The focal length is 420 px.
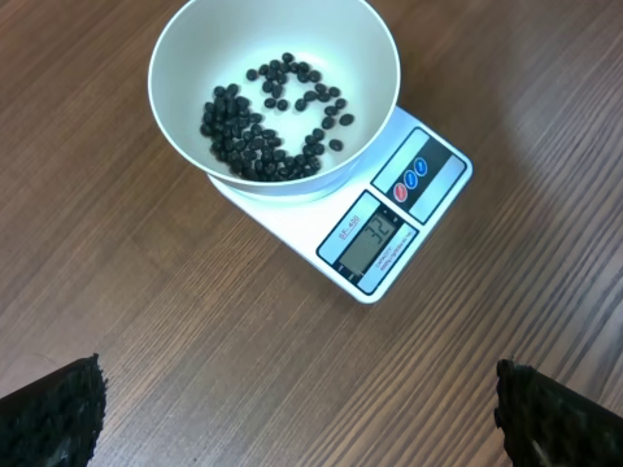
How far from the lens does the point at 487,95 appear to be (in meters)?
0.39

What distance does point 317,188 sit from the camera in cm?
30.3

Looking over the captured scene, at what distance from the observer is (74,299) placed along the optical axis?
344 millimetres

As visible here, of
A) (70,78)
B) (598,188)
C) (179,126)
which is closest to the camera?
(179,126)

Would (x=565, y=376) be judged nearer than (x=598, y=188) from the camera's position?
Yes

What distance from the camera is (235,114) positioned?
337mm

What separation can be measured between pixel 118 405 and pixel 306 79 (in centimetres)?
29.8

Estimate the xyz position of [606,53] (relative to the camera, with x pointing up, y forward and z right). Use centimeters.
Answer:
(17.2, 40.0, 28.2)

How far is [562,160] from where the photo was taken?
0.37 meters

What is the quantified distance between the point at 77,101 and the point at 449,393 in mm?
416

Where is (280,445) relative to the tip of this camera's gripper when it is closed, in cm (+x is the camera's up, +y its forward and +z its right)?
(-12.5, 21.8, -2.1)

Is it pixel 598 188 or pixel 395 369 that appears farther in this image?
pixel 598 188

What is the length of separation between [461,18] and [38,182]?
427 mm

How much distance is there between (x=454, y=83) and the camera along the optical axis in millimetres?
394

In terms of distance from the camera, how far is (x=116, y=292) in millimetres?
345

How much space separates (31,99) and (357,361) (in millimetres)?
383

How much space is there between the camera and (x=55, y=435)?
3.10 inches

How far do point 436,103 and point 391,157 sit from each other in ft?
0.28

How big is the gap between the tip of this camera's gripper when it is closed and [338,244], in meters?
0.24

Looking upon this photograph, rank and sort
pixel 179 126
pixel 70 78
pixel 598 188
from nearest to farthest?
pixel 179 126, pixel 598 188, pixel 70 78

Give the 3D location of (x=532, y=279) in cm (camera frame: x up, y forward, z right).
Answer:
(-3.8, 34.5, 18.2)

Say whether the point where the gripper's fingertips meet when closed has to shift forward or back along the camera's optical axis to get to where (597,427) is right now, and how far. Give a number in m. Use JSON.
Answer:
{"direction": "back", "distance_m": 0.028}

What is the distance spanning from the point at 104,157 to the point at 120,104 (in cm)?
5.5

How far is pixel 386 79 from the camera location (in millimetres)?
292

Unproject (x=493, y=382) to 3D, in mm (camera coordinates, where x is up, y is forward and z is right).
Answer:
(-115, 325, 141)

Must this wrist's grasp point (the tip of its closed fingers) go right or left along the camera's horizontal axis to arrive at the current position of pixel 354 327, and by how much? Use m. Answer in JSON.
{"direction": "right", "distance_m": 0.036}

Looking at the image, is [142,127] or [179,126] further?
[142,127]
